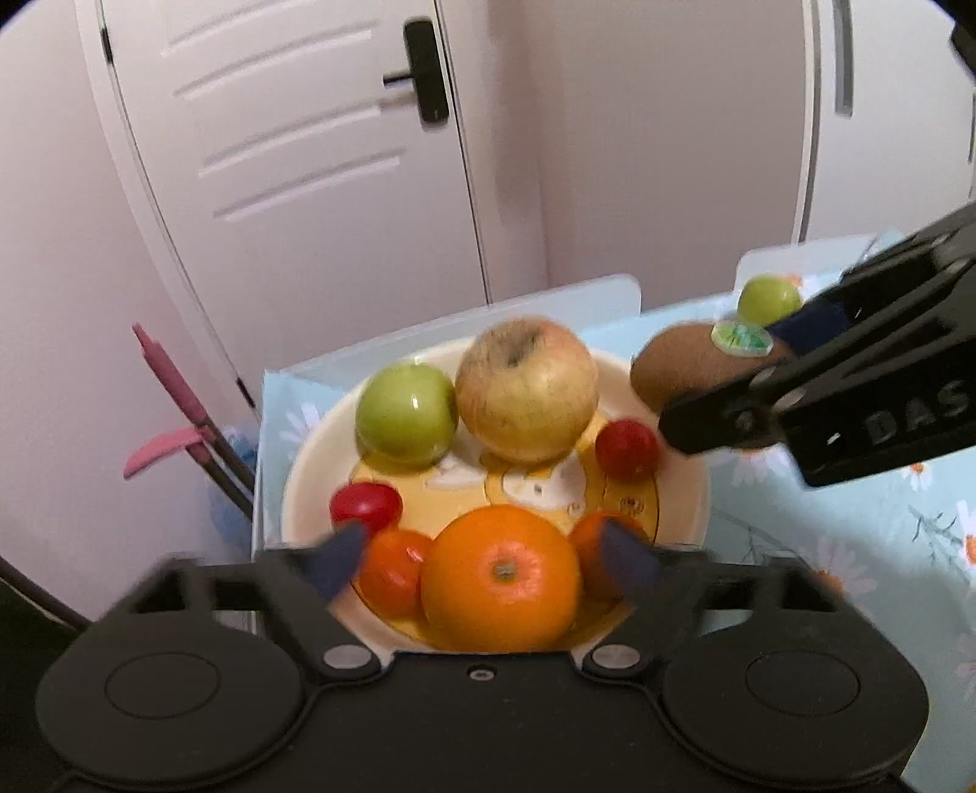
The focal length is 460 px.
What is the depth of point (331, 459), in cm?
23.7
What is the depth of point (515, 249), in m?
1.193
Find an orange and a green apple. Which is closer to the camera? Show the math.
Orange: at (499, 582), depth ≈ 14.0 cm
Green apple: at (404, 411), depth ≈ 21.9 cm
Comparison: 14.0 < 21.9
Closer: orange
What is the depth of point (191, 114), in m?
0.691
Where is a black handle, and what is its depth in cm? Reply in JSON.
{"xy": [425, 72], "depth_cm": 80.1}
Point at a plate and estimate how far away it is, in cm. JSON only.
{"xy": [669, 505], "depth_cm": 19.5}
